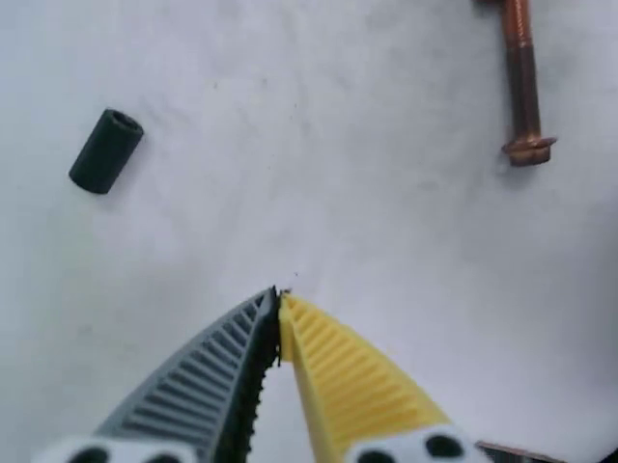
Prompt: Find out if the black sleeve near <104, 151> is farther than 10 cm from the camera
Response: yep

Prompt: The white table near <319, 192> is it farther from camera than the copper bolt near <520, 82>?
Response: yep

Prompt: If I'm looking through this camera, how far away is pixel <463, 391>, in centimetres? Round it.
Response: approx. 22 cm

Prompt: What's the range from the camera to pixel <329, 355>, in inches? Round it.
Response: approx. 4 in

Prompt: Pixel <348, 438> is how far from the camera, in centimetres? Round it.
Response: approx. 8 cm

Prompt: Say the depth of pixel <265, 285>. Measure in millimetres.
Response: approx. 225 mm

